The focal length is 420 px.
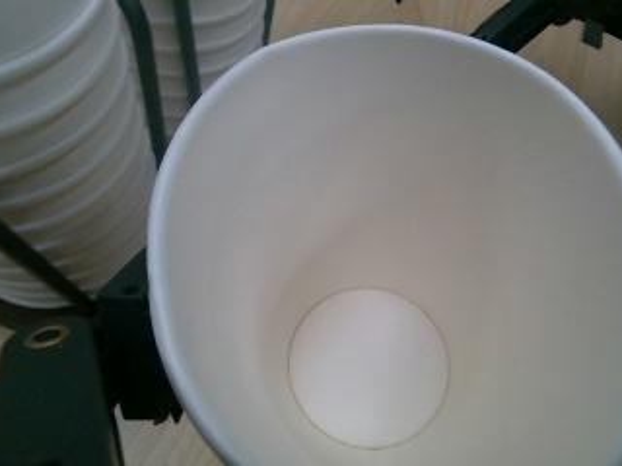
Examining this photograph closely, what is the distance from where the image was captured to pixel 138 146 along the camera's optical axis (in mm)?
159

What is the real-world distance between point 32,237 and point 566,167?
15.1 centimetres

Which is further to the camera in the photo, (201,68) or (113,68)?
(201,68)

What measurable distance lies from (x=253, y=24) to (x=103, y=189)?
111 mm

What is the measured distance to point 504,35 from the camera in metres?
0.19

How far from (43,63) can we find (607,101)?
429mm

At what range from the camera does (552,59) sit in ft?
1.25

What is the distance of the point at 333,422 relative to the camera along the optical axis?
131mm

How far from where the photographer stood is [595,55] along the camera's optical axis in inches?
15.70

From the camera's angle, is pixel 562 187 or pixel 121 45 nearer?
pixel 562 187

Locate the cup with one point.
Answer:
(409, 241)

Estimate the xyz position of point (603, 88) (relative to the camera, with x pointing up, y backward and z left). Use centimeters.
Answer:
(13.4, -37.2, -27.0)

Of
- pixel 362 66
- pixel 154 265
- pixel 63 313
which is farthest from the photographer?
pixel 63 313

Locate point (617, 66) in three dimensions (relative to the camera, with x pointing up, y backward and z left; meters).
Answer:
(0.163, -0.394, -0.300)

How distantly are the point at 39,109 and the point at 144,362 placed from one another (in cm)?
7.0

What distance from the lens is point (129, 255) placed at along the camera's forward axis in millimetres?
185

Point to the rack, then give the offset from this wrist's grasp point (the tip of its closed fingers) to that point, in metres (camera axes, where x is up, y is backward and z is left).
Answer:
(148,107), offset (0.052, -0.060, 0.080)

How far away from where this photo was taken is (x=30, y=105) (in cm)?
10.3

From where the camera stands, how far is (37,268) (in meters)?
0.14
